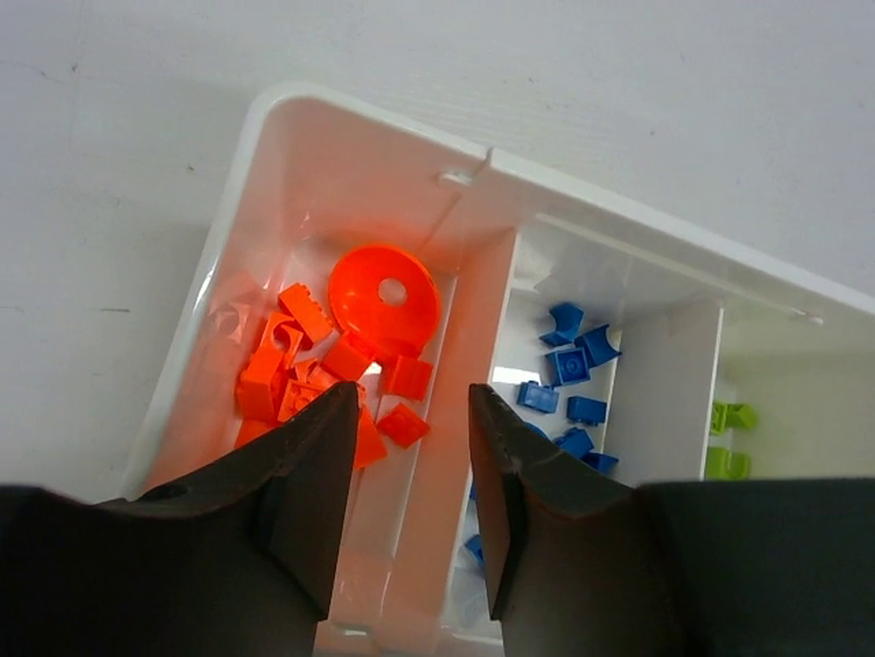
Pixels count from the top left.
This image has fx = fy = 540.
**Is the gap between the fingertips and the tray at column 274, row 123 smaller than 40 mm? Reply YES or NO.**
NO

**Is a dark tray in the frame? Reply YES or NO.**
NO

